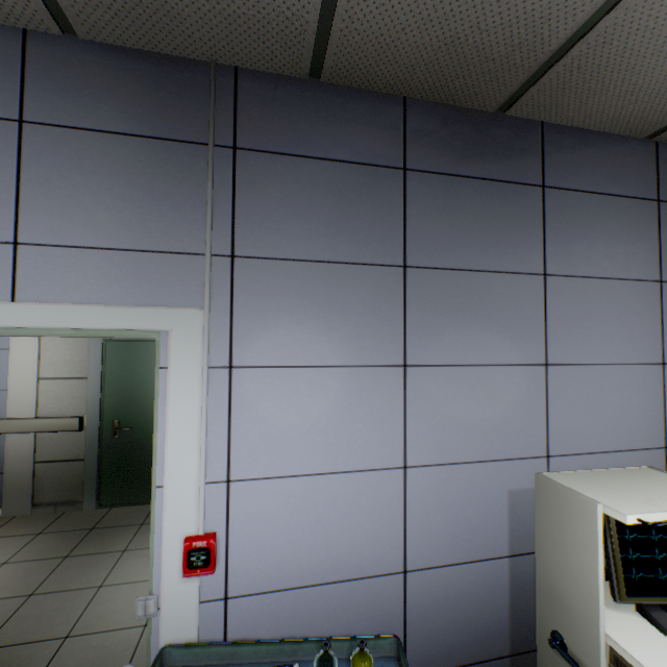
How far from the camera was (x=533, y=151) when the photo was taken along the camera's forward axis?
182 centimetres

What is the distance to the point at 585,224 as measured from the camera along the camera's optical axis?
188cm

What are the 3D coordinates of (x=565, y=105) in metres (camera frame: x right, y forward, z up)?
(1.20, 1.72, 1.18)

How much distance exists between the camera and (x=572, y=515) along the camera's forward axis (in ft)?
3.99

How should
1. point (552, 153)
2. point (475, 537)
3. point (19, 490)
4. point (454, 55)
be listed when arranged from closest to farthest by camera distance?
point (454, 55) < point (475, 537) < point (552, 153) < point (19, 490)

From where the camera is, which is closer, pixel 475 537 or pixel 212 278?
pixel 212 278

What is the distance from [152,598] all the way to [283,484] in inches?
26.2

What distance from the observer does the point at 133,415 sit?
424cm

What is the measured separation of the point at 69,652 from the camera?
2.20 metres

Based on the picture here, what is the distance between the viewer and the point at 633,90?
161 cm

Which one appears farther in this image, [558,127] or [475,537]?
[558,127]

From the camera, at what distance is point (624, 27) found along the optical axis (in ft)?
4.27

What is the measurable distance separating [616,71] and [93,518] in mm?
5786

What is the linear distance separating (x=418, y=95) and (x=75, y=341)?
15.0 ft

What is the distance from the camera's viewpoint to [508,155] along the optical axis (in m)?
1.79

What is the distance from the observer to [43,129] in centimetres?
134

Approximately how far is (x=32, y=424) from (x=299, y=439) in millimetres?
4265

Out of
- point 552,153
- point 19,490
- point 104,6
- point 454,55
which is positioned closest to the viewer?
point 104,6

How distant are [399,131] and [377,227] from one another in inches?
19.9

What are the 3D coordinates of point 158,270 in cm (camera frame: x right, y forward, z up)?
(-74, 141, 27)

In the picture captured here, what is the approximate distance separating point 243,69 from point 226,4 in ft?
0.93

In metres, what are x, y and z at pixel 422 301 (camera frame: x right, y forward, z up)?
(0.44, 1.66, 0.16)

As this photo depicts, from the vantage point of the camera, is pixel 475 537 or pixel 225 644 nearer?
pixel 225 644
